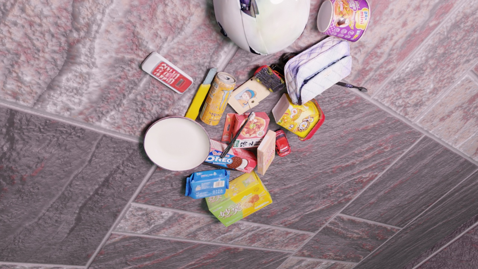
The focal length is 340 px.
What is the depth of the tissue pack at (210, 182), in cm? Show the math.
Endpoints: (185, 186), (229, 181)
Real size: about 14.9 cm
Apparent size = sqrt((229 - 185)^2 + (186 - 181)^2) = 44 px
Distance = focal length * real size / apparent size = 340 * 14.9 / 44 = 115.1 cm
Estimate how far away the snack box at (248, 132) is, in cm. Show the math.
Endpoints: (222, 130), (267, 130)
Real size: about 13.8 cm
Apparent size = 267 - 222 = 45 px
Distance = focal length * real size / apparent size = 340 * 13.8 / 45 = 104.3 cm
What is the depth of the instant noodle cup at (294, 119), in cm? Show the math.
Endpoints: (279, 99), (319, 127)
Real size: about 15.0 cm
Apparent size = sqrt((319 - 279)^2 + (127 - 99)^2) = 49 px
Distance = focal length * real size / apparent size = 340 * 15.0 / 49 = 104.1 cm
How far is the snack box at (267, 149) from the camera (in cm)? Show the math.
Endpoints: (267, 132), (265, 172)
Real size: about 13.4 cm
Apparent size = sqrt((267 - 265)^2 + (172 - 132)^2) = 40 px
Distance = focal length * real size / apparent size = 340 * 13.4 / 40 = 113.9 cm
